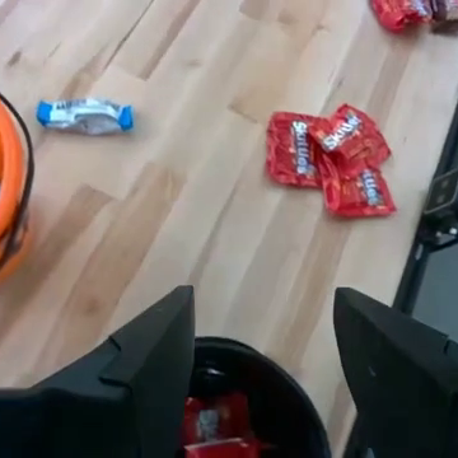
- How far ahead of your fingertips is the black bucket near column 238, row 414, counting only the way the gripper faces?
- Roughly 5.9 in
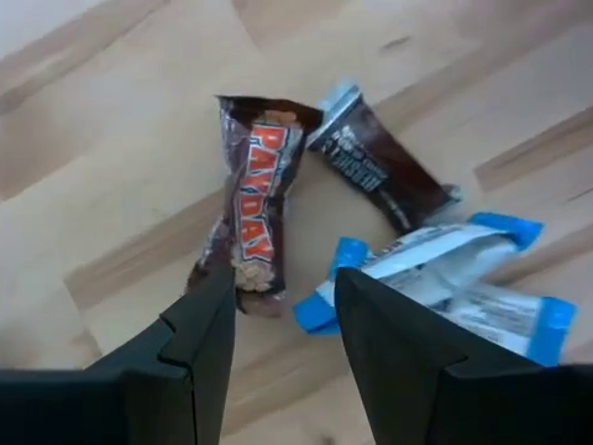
- How far ahead of your fingertips is the dark brown bar near column 378, row 169, counting only the way the gripper faces?
- Roughly 2.4 in
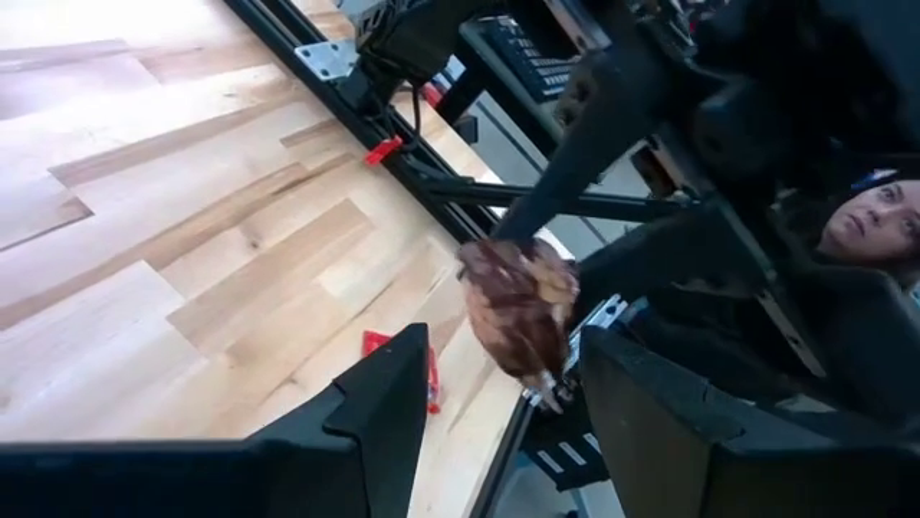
- How far ahead of your fingertips is the brown bar, counting only the way the gripper faces?
- Roughly 0.3 in
